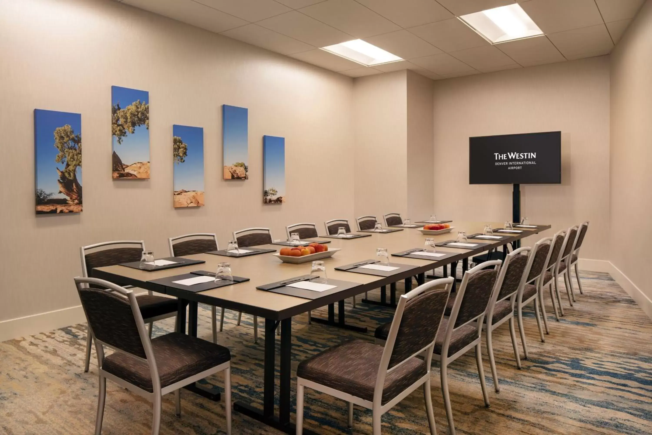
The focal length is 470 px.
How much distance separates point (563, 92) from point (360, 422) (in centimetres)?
696

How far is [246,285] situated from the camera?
2525 millimetres

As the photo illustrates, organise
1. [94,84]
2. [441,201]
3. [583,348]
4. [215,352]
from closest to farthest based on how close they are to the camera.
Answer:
[215,352] → [583,348] → [94,84] → [441,201]

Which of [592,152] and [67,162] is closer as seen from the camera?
[67,162]

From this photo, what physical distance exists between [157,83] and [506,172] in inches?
217

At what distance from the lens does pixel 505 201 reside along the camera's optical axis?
8258 millimetres

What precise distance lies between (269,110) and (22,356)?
427cm

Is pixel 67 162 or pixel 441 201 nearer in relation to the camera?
pixel 67 162

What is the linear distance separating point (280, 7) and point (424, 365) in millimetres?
4269

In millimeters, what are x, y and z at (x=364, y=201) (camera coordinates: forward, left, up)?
(8453, -694, 282)

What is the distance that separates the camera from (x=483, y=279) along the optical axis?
8.01ft

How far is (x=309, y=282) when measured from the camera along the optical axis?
2.57m

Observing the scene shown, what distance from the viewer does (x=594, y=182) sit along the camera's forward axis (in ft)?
24.4

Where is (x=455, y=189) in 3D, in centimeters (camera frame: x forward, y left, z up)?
(873, -240, 51)

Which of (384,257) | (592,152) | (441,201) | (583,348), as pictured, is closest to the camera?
(384,257)

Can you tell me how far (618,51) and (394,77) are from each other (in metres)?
3.24

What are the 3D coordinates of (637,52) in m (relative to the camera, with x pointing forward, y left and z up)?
(5.37, -3.54, 1.87)

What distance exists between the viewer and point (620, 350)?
3.85 metres

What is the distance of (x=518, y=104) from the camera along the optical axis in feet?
26.4

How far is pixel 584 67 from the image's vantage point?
7.44m

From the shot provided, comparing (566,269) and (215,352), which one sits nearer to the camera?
(215,352)

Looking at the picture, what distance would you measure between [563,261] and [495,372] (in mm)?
2594

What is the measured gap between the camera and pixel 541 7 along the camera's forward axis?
17.3 ft
